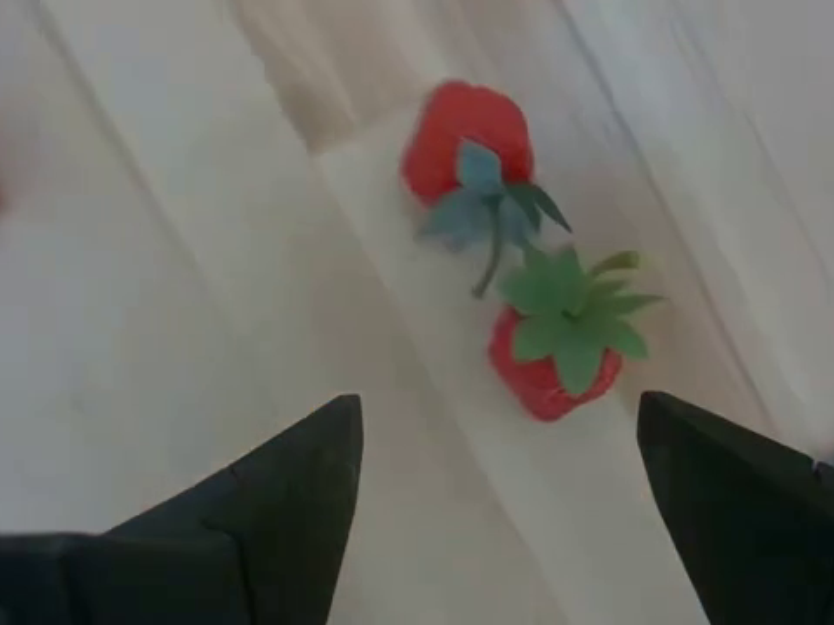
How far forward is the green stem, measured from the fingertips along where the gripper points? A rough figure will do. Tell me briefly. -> I'd say 0.05m.
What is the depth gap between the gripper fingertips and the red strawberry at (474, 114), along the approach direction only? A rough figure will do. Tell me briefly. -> It's 0.04m.
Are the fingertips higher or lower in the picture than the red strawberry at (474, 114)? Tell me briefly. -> In the picture, the fingertips appear lower than the red strawberry at (474, 114).
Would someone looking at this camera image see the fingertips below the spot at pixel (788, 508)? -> No.
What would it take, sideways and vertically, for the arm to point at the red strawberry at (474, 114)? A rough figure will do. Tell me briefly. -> Approximately 0.00m to the left and 0.05m up.
